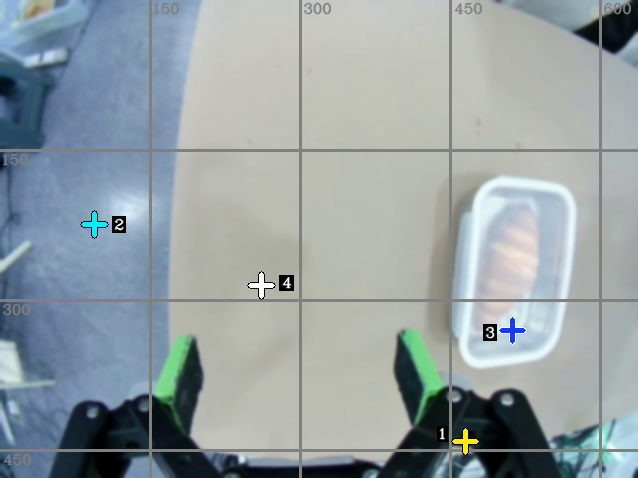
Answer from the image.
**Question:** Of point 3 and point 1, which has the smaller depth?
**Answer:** Looks like point 1.

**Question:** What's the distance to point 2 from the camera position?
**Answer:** Around 1211 mm.

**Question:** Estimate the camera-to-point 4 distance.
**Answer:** Depth: 372 mm.

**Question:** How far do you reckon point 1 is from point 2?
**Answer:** Somewhere around 1448 mm.

